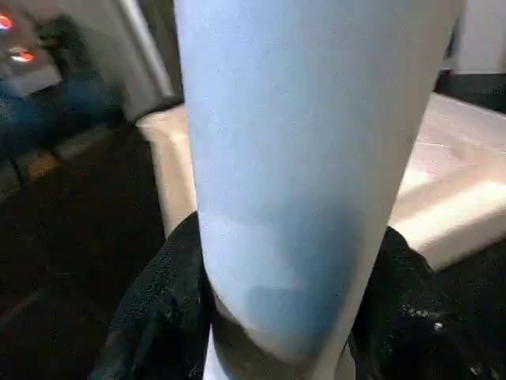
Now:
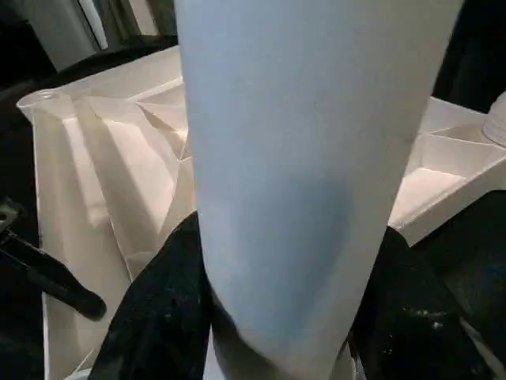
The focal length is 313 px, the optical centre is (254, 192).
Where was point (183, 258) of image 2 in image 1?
on the gripper
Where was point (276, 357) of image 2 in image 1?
moved
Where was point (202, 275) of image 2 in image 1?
on the gripper
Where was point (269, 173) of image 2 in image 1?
out of view
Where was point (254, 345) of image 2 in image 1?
moved
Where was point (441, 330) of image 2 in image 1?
on the gripper
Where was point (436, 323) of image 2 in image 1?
on the gripper
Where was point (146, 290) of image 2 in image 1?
on the gripper
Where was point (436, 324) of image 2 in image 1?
on the gripper
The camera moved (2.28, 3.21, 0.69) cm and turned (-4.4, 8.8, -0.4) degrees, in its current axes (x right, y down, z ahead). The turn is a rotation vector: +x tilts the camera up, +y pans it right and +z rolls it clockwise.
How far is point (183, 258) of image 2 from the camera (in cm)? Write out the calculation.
In image 1: it moves with the camera, so can't triangulate
Depth by eye ≈ 7.2 cm
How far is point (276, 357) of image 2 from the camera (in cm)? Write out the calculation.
In image 1: it moved, so can't triangulate
Depth by eye ≈ 7.1 cm
